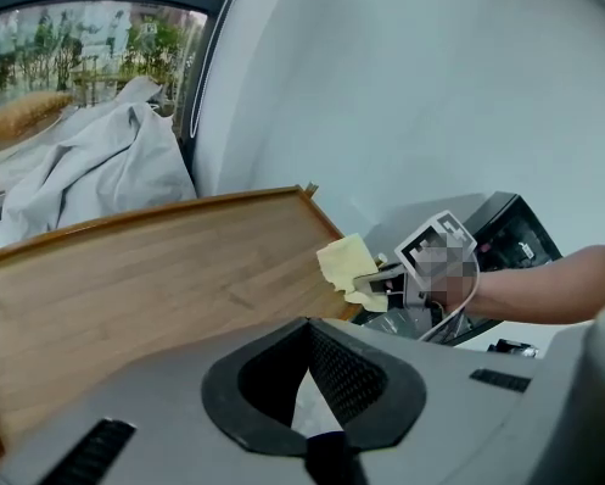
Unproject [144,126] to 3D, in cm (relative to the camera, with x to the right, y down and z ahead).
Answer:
(-35.5, -25.3, 28.7)

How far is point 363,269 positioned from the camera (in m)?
0.319

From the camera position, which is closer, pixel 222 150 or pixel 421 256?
pixel 421 256

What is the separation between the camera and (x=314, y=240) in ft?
1.214

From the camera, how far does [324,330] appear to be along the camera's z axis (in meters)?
0.092

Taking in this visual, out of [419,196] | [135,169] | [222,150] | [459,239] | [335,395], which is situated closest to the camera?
[335,395]

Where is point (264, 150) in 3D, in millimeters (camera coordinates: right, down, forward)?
(-109, -264, 485)

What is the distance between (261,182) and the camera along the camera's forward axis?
584 mm

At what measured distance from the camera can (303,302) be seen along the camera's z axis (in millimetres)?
280

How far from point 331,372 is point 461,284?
0.706 ft

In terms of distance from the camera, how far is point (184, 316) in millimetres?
193

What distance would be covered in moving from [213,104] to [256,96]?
157 millimetres

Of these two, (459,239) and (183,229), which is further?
(183,229)

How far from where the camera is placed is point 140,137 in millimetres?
285

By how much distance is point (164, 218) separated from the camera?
24.3 cm

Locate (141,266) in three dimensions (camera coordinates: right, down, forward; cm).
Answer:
(-20.7, 3.4, 19.4)

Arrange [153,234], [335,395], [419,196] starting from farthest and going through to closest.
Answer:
1. [419,196]
2. [153,234]
3. [335,395]

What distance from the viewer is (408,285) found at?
0.728ft

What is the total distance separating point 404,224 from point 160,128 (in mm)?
1233

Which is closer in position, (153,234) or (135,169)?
(153,234)

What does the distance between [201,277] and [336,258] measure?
221 mm

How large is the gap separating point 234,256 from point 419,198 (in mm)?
1014

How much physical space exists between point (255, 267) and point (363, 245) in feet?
0.623
